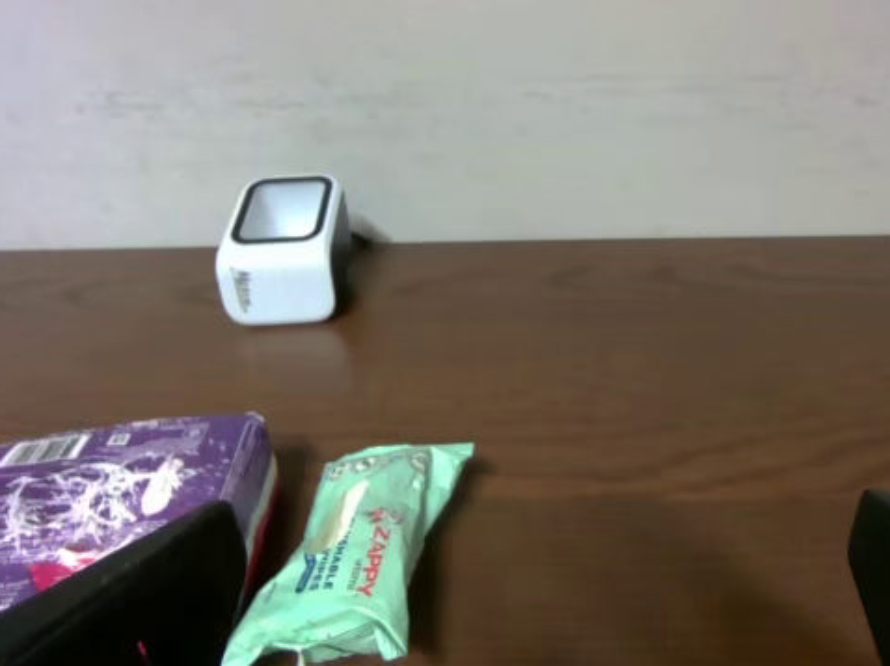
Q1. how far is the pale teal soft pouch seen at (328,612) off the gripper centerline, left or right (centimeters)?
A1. 7.8 cm to the left

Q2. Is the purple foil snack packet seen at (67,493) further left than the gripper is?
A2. Yes

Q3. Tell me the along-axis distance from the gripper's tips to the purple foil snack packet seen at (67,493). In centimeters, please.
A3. 12.5 cm

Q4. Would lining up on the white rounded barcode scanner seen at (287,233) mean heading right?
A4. No

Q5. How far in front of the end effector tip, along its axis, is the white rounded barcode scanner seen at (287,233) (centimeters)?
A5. 38.8 cm

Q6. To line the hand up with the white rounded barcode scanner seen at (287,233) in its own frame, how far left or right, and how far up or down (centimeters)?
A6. 19.8 cm to the left, 5.4 cm down

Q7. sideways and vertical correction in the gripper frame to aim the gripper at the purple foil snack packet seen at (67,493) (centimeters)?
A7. 19.5 cm to the left, 9.3 cm down

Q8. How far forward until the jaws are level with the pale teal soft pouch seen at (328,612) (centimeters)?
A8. 8.7 cm

